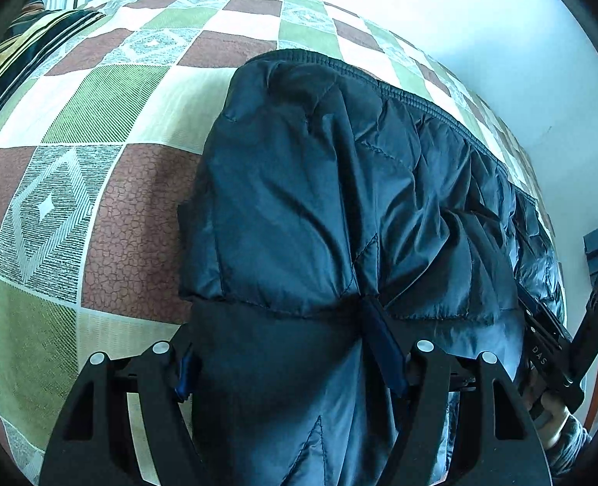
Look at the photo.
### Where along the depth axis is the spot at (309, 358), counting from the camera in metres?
0.089

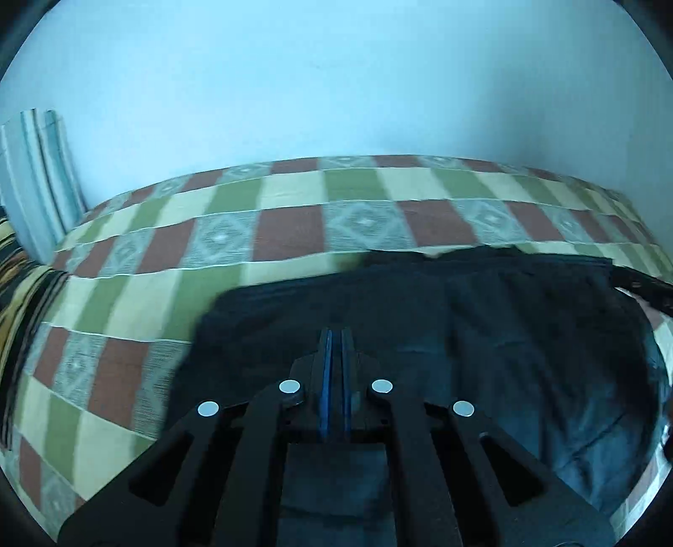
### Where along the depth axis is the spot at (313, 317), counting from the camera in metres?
0.207

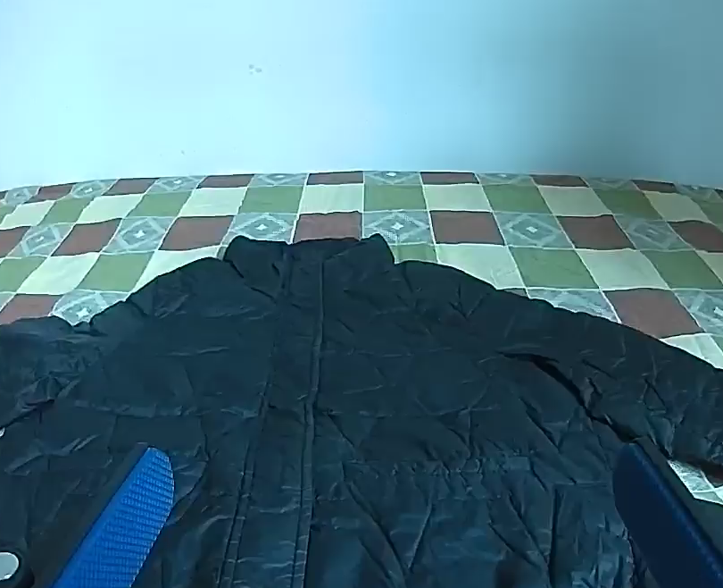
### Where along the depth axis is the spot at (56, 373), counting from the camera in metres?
0.478

